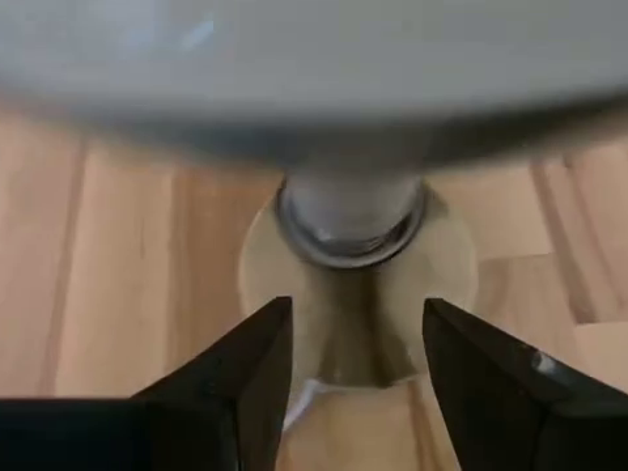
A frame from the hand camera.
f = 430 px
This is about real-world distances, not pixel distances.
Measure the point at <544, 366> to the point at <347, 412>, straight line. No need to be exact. 112 mm.
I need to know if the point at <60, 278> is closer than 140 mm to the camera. No.
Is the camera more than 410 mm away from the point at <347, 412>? No.
